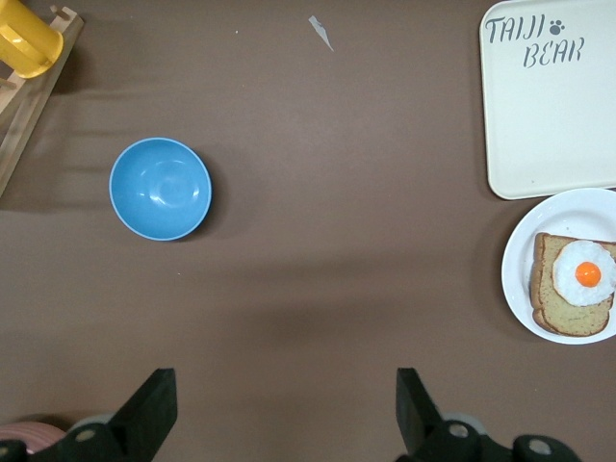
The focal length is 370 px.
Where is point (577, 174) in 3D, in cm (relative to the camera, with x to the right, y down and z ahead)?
(37.8, -8.6, 52.3)

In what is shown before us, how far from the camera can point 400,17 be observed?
0.50m

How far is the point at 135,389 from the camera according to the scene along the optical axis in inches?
22.58

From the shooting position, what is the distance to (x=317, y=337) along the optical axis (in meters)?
0.56

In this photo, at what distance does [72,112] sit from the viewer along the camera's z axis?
1.718ft

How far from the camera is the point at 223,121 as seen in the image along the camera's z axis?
0.52 m

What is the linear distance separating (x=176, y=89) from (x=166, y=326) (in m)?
0.34

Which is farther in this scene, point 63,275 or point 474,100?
point 63,275

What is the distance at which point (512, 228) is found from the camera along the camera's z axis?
1.760 feet

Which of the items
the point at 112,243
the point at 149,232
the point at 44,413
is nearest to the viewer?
the point at 149,232

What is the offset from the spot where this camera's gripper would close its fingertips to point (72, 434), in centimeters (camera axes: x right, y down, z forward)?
(-5.6, -0.7, -6.1)

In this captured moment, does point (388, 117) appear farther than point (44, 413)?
No

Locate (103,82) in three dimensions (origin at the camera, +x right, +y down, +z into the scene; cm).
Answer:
(-29.1, -21.5, 51.8)

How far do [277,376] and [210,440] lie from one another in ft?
0.50

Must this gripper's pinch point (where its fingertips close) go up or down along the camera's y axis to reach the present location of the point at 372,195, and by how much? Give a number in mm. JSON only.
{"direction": "up", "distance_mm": 118}

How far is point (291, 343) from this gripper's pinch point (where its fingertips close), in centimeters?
40.9

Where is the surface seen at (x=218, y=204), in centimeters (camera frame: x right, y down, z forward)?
(-13.4, -4.4, 53.7)

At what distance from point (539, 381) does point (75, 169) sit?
0.76m

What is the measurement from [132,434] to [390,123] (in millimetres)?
490

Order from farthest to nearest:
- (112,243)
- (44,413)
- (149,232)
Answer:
(44,413)
(112,243)
(149,232)

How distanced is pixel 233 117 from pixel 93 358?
422mm

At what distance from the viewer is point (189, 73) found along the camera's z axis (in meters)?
0.52

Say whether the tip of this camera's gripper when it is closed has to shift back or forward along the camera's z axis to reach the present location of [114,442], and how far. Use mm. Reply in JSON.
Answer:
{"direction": "back", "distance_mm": 63}

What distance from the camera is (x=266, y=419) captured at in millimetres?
576

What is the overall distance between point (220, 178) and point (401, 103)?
0.903 feet

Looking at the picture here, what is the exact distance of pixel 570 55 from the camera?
50.4 cm

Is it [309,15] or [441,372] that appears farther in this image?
[441,372]
